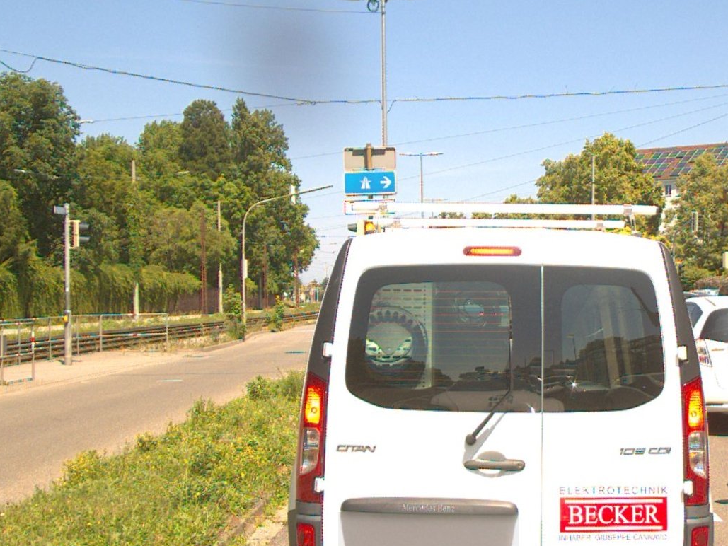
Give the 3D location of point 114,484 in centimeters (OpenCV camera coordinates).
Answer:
(-167, 137, 794)

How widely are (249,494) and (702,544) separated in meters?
4.43

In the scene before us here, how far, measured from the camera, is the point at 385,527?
429 cm

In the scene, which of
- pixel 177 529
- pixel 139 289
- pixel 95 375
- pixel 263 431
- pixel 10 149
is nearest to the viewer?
pixel 177 529

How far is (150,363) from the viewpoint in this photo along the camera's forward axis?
28.4 metres

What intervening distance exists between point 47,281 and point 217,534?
190 feet

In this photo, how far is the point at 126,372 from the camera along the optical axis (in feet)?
84.3

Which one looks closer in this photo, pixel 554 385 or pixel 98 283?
pixel 554 385

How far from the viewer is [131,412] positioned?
52.1 ft

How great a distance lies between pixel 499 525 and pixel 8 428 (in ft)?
36.2

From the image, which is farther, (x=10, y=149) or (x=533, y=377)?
(x=10, y=149)

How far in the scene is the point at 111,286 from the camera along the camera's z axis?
74777 millimetres

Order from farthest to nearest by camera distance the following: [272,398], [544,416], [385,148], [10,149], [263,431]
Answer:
[10,149]
[385,148]
[272,398]
[263,431]
[544,416]

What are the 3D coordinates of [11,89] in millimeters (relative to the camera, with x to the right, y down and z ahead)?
(-20332, -10143, 69463)

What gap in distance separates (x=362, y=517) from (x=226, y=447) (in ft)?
17.8

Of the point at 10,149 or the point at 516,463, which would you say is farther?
the point at 10,149

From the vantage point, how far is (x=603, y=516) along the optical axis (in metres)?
4.29

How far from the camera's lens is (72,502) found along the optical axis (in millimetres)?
7238

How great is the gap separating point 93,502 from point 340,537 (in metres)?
3.58

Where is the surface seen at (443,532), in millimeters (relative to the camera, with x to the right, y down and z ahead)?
(293, 908, 4178)

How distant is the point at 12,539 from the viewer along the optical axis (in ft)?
20.4

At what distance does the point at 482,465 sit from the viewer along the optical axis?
4.34m

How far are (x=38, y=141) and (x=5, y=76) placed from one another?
657 centimetres
